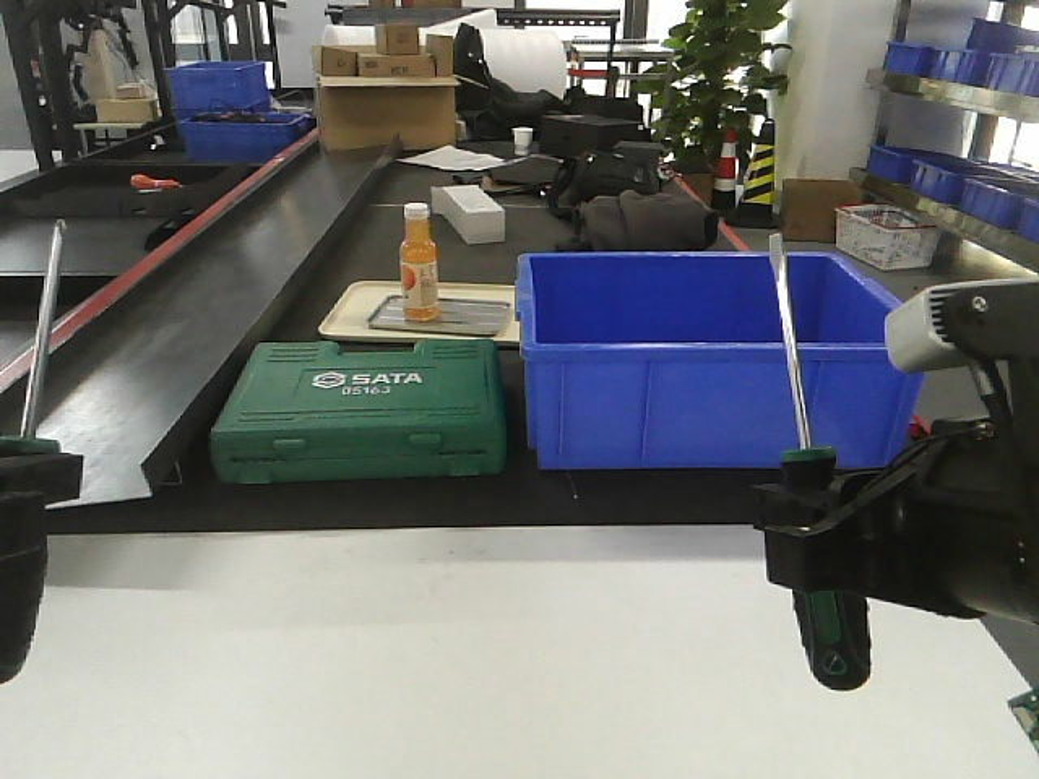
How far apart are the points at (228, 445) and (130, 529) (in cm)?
15.5
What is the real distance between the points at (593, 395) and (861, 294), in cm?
42.8
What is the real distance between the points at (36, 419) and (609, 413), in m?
0.65
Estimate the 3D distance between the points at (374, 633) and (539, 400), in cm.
32.0
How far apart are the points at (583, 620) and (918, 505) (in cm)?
56.2
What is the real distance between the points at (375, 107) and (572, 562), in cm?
218.6
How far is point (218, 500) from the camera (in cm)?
95.6
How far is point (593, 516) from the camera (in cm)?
94.2
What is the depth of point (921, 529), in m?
0.29
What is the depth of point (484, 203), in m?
1.86
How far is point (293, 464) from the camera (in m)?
0.93
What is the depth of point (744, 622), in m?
0.81
